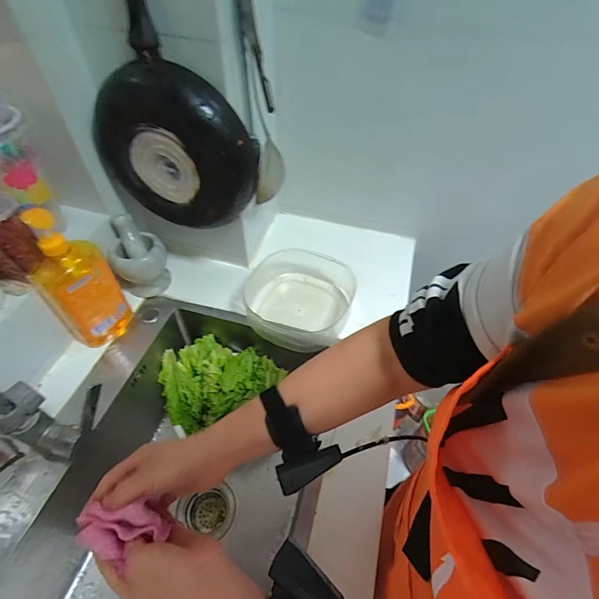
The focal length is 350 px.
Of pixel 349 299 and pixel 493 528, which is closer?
pixel 493 528

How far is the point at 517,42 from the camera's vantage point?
690 millimetres

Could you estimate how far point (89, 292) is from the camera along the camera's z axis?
589 millimetres

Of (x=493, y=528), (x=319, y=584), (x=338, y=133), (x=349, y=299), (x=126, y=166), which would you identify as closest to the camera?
(x=493, y=528)

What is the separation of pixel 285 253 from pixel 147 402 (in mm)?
427

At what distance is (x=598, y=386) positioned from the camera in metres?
0.178

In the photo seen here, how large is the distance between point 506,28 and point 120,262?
0.847 metres

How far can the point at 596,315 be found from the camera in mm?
175

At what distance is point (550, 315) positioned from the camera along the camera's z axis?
0.202 m

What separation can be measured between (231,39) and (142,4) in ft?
0.385

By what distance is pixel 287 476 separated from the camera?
0.361 metres

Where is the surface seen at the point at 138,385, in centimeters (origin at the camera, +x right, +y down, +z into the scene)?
(-33.1, 17.8, 72.3)

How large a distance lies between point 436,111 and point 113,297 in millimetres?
896

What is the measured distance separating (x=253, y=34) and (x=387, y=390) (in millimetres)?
527

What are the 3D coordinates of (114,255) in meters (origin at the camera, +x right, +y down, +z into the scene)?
(-0.352, -0.083, 0.668)

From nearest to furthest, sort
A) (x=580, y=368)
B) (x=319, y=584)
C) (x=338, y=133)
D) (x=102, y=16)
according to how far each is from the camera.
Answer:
(x=580, y=368), (x=319, y=584), (x=102, y=16), (x=338, y=133)

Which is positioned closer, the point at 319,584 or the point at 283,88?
the point at 319,584

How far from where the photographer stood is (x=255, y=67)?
53.4cm

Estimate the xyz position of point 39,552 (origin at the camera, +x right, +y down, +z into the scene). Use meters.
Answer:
(-0.378, 0.367, 0.510)

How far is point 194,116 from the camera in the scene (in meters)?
0.506

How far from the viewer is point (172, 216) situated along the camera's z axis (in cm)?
66.9

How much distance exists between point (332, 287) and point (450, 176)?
731 mm

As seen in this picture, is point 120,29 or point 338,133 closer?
point 120,29
